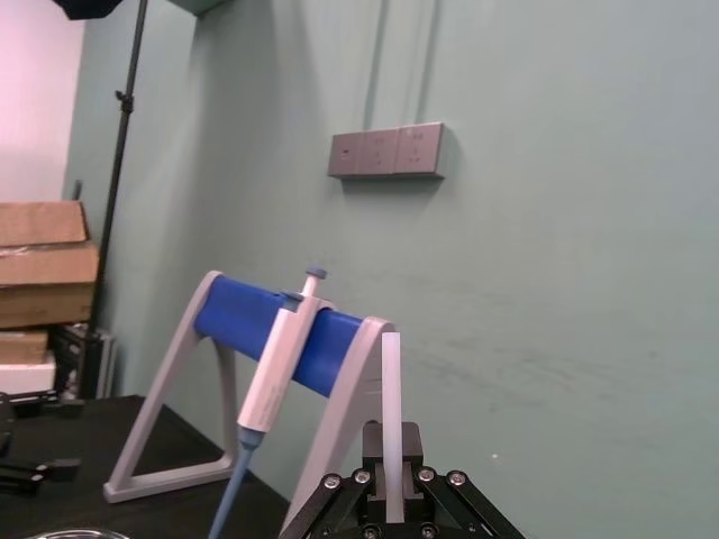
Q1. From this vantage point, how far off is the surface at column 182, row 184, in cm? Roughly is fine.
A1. 139 centimetres

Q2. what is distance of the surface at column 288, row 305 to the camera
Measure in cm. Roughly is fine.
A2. 37 centimetres

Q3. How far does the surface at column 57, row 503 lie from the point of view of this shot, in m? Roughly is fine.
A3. 0.47 metres

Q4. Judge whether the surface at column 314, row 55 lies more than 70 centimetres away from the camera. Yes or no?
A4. Yes

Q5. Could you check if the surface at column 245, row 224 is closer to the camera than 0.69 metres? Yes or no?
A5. No

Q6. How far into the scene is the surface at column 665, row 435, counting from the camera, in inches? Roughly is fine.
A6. 21 inches

